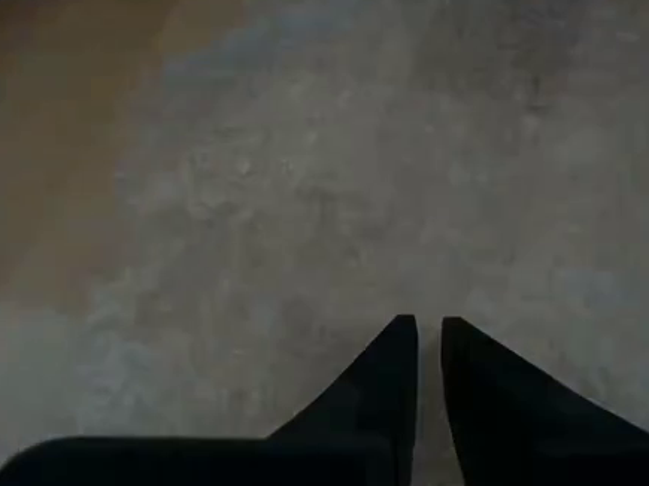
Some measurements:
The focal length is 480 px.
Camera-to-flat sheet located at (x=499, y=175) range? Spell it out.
Twelve centimetres.

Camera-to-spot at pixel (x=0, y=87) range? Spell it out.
Seventeen centimetres.

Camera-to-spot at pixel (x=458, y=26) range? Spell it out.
Fourteen centimetres.

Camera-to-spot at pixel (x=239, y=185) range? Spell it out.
Fourteen centimetres.

